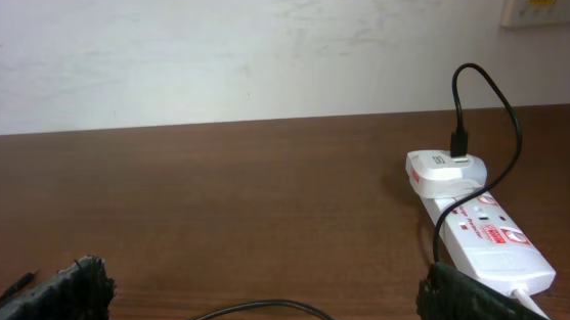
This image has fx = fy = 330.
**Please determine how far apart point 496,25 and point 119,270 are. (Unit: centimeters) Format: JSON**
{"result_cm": 65}

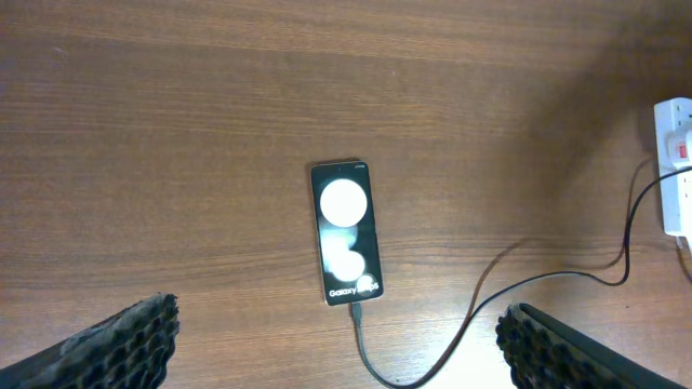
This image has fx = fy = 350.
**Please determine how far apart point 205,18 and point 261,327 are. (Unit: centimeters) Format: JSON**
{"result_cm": 36}

